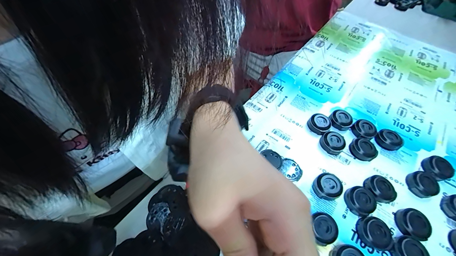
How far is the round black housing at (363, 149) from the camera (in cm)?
26.5
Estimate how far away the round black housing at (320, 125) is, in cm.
28.6
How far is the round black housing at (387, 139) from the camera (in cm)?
27.6
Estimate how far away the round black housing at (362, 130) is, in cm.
28.4
